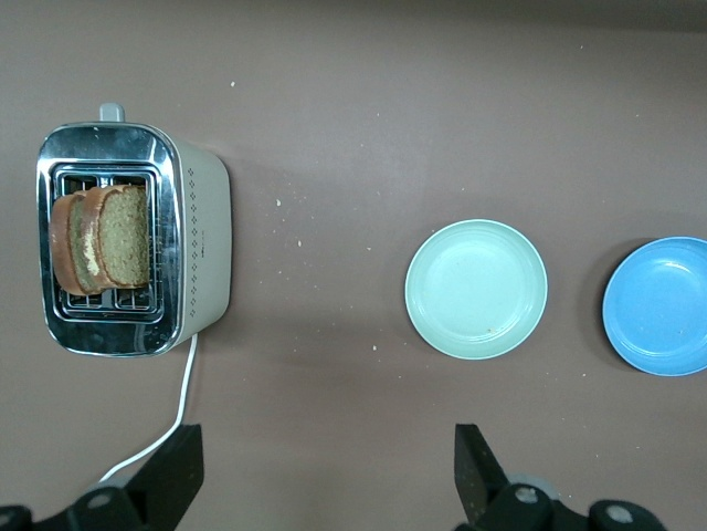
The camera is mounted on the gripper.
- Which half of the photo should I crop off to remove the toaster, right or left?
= left
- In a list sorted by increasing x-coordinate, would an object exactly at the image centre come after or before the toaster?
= after
